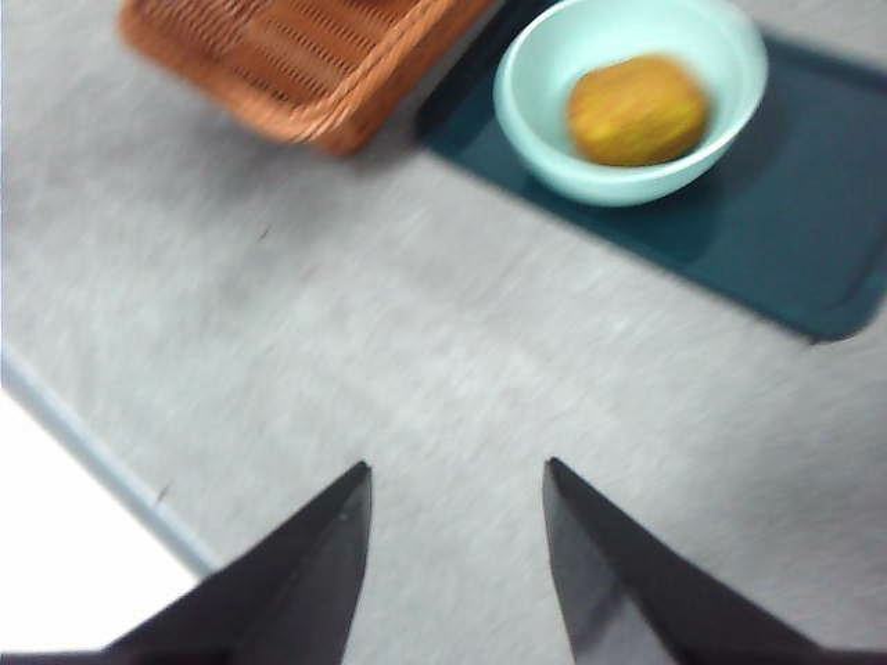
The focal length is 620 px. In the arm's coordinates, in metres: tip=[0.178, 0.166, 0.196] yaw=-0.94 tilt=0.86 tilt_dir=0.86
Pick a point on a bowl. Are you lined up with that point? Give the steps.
Bowl: at (580, 35)
Going straight down, the gripper lands at: (553, 569)
Error right in the image ≈ 0.036 m
Error up in the image ≈ 0.267 m
Image right, in the arm's axes = (cos(yaw), sin(yaw)) = (cos(-0.94), sin(-0.94)) = (0.590, -0.808)
Image up, in the arm's axes = (-sin(yaw), cos(yaw)) = (0.808, 0.590)
Move = error right * image right + error up * image up = 0.036 * (0.590, -0.808) + 0.267 * (0.808, 0.590) = (0.237, 0.128) m
New position = tip + move = (0.178, 0.166) + (0.237, 0.128) = (0.415, 0.294) m
Length of the move = sqrt(0.237^2 + 0.128^2) = 0.269 m
Lined up (within 0.02 m)? 0.269 >= 0.02, so no
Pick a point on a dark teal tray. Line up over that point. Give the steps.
Dark teal tray: at (780, 229)
Going straight down, the gripper lands at: (553, 569)
Error right in the image ≈ 0.125 m
Error up in the image ≈ 0.159 m
Image right, in the arm's axes = (cos(yaw), sin(yaw)) = (cos(-0.94), sin(-0.94)) = (0.590, -0.808)
Image up, in the arm's axes = (-sin(yaw), cos(yaw)) = (0.808, 0.590)
Move = error right * image right + error up * image up = 0.125 * (0.590, -0.808) + 0.159 * (0.808, 0.590) = (0.202, -0.007) m
New position = tip + move = (0.178, 0.166) + (0.202, -0.007) = (0.380, 0.159) m
Length of the move = sqrt(0.202^2 + (-0.007)^2) = 0.202 m
Lined up before moving (within 0.02 m)? 0.202 >= 0.02, so no
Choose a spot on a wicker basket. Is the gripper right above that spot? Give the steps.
Wicker basket: at (306, 69)
Going straight down, the gripper lands at: (553, 569)
Error right in the image ≈ -0.139 m
Error up in the image ≈ 0.311 m
Image right, in the arm's axes = (cos(yaw), sin(yaw)) = (cos(-0.94), sin(-0.94)) = (0.590, -0.808)
Image up, in the arm's axes = (-sin(yaw), cos(yaw)) = (0.808, 0.590)
Move = error right * image right + error up * image up = -0.139 * (0.590, -0.808) + 0.311 * (0.808, 0.590) = (0.169, 0.296) m
New position = tip + move = (0.178, 0.166) + (0.169, 0.296) = (0.347, 0.462) m
Length of the move = sqrt(0.169^2 + 0.296^2) = 0.341 m
Lined up (within 0.02 m)? 0.341 >= 0.02, so no
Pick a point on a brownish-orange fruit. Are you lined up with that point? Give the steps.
Brownish-orange fruit: at (639, 110)
Going straight down, the gripper lands at: (553, 569)
Error right in the image ≈ 0.061 m
Error up in the image ≈ 0.206 m
Image right, in the arm's axes = (cos(yaw), sin(yaw)) = (cos(-0.94), sin(-0.94)) = (0.590, -0.808)
Image up, in the arm's axes = (-sin(yaw), cos(yaw)) = (0.808, 0.590)
Move = error right * image right + error up * image up = 0.061 * (0.590, -0.808) + 0.206 * (0.808, 0.590) = (0.202, 0.072) m
New position = tip + move = (0.178, 0.166) + (0.202, 0.072) = (0.380, 0.238) m
Length of the move = sqrt(0.202^2 + 0.072^2) = 0.214 m
Lined up (within 0.02 m)? 0.214 >= 0.02, so no
